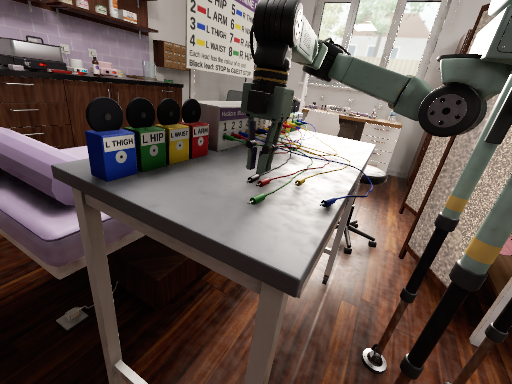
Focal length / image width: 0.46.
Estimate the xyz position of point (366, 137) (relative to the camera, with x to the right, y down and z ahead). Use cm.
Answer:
(143.7, -70.9, 321.4)

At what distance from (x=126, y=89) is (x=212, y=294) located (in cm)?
229.0

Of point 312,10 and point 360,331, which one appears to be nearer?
point 360,331

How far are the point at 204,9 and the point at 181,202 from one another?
1.848 feet

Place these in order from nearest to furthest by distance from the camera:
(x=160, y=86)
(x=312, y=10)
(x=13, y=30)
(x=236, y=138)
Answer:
1. (x=236, y=138)
2. (x=13, y=30)
3. (x=160, y=86)
4. (x=312, y=10)

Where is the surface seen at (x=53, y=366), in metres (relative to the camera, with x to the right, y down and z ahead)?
(-0.722, 0.622, 0.881)

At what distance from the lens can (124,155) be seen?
438 mm

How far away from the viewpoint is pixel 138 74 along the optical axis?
10.459ft

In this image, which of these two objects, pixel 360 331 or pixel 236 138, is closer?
pixel 236 138

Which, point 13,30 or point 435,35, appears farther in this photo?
point 435,35

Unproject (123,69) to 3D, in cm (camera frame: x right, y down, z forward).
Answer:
(-161.0, -148.8, 300.3)

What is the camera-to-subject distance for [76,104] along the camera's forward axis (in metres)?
2.17

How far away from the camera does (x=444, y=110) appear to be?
528mm

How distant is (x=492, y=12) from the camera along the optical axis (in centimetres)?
55.8

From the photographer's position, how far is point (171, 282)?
1133mm

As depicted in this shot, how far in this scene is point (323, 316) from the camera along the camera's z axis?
1222 millimetres

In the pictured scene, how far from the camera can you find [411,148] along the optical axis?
3488 mm

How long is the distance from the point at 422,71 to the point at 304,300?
3465mm

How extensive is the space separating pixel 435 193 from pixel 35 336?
6.901ft

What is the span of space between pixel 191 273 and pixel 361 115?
10.851 ft

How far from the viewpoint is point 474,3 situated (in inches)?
109.67

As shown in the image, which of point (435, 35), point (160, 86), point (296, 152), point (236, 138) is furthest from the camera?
point (435, 35)

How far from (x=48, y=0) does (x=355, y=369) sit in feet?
10.91
